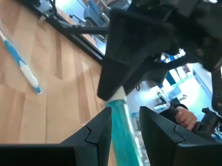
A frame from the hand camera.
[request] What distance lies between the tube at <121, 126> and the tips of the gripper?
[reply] roughly 1.9 cm
